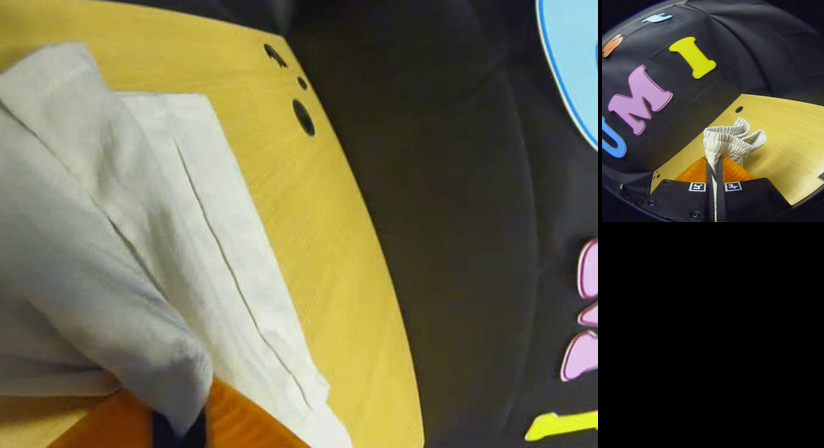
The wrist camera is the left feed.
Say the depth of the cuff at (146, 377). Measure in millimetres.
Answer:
103 mm
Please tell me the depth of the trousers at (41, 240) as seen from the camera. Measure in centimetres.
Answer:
9.7 cm
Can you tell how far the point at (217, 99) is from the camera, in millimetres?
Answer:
279 mm
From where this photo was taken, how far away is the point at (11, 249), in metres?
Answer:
0.088 m
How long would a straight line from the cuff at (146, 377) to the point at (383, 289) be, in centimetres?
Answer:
55.0 cm
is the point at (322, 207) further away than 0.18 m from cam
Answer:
yes
